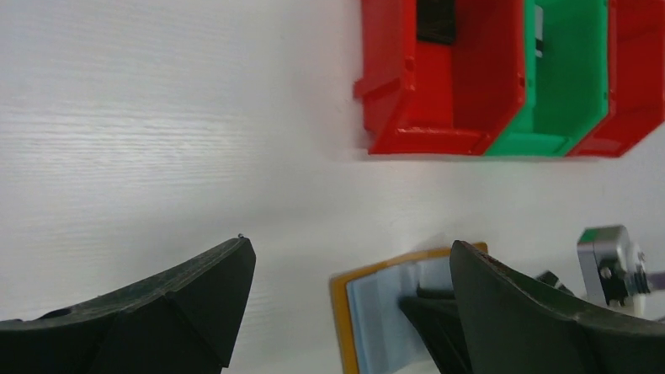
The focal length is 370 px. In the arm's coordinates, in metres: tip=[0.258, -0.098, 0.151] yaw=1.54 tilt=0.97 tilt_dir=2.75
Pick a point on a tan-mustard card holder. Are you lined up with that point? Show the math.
Tan-mustard card holder: at (341, 336)
Going straight down, the gripper lands at: (269, 226)
Error right in the image ≈ 0.061 m
Error up in the image ≈ -0.094 m
Image right, in the arm's axes = (cos(yaw), sin(yaw)) = (cos(1.54), sin(1.54)) = (0.031, 1.000)
Image up, in the arm's axes = (-sin(yaw), cos(yaw)) = (-1.000, 0.031)
Move = error right × image right + error up × image up = 0.061 × (0.031, 1.000) + (-0.094) × (-1.000, 0.031) = (0.096, 0.058) m
Target = tip + move = (0.258, -0.098) + (0.096, 0.058) = (0.354, -0.040) m
Distance to move = √(0.096² + 0.058²) = 0.112 m
Lined up (within 0.02 m)? 0.112 ≥ 0.02, so no
